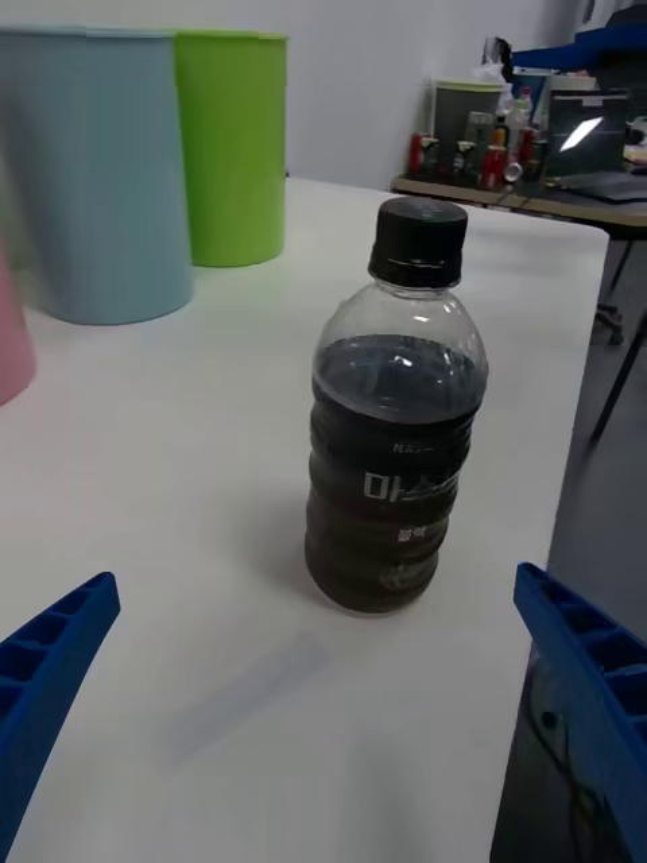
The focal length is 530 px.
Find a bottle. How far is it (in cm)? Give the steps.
Pixel: (398, 384)
Edge pixels: (313, 382), (470, 425)
Size in pixels = √((470 − 313)² + (425 − 382)²) = 163 px
True size ≈ 6.2 cm
Depth = focal length × true size / size in pixels = 530 × 6.2 / 163 = 20.2 cm
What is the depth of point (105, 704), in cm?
21.8
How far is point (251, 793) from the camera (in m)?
0.194
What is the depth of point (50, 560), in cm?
27.7
